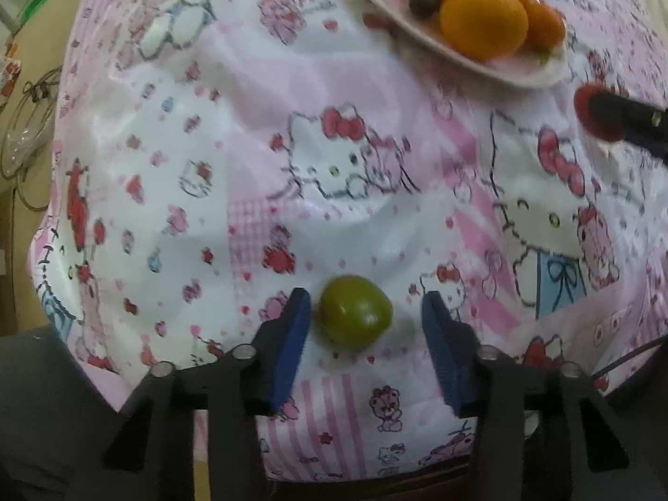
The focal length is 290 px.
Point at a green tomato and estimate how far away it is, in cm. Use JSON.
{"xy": [355, 317], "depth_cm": 11.1}
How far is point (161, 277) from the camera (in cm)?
10.7
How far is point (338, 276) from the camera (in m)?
0.13
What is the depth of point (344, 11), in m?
0.15
